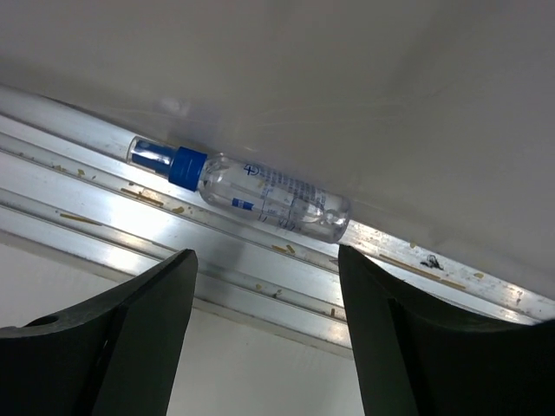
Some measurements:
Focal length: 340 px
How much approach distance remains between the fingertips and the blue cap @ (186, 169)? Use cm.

The approach depth from the fingertips to the blue cap @ (186, 169) is about 5.6 cm.

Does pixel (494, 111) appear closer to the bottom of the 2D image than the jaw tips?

No.

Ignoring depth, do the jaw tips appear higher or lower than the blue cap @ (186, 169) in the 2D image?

The jaw tips are lower in the 2D image.

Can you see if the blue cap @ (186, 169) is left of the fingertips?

yes

